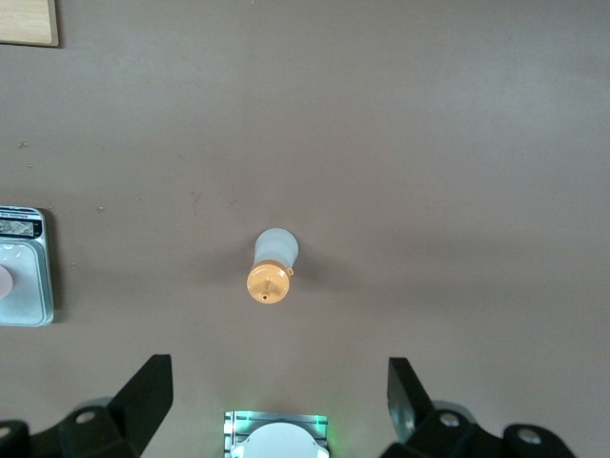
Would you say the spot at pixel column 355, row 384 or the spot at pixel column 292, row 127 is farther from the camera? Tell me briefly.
Probably the spot at pixel column 355, row 384.
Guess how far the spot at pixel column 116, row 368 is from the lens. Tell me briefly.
Around 26.3in.
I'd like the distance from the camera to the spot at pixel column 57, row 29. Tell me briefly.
Roughly 20.8in from the viewpoint.
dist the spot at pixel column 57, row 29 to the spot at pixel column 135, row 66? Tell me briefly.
Roughly 4.6in.
